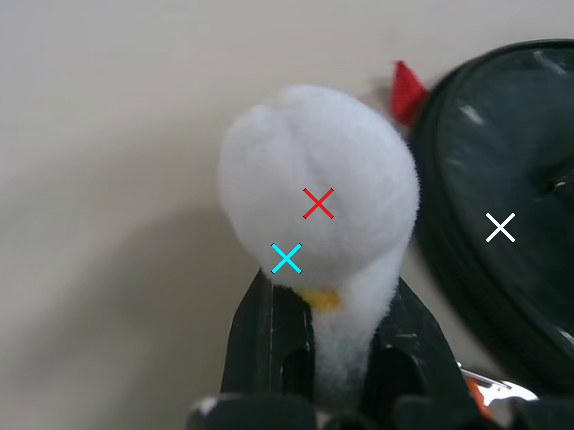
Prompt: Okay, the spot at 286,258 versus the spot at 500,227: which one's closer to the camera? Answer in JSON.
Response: {"result": "spot at 286,258"}

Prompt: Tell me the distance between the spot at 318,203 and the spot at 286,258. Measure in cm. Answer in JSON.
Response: {"result_cm": 1.1}

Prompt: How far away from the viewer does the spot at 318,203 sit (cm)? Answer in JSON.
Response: {"result_cm": 5.6}

